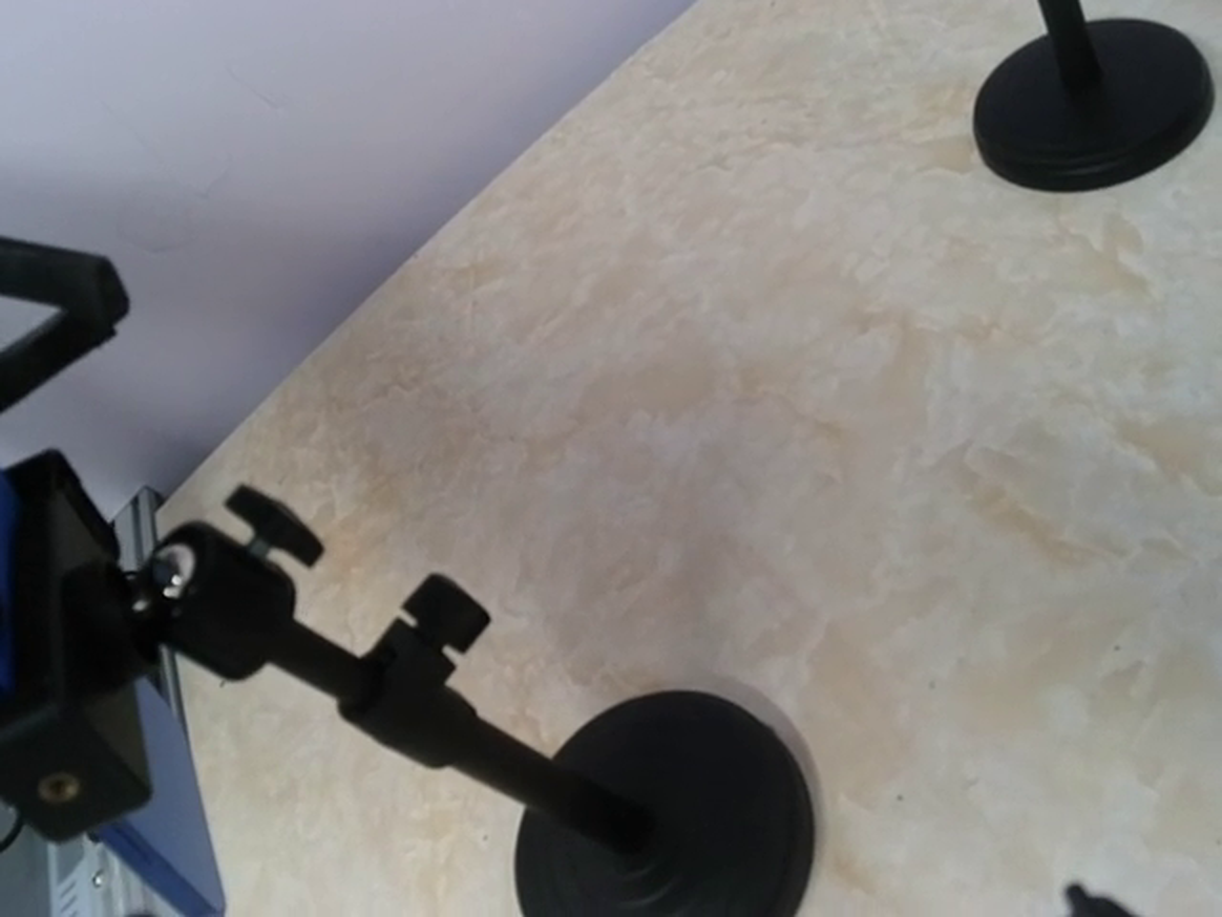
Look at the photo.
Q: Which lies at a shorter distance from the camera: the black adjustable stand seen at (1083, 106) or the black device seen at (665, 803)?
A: The black device
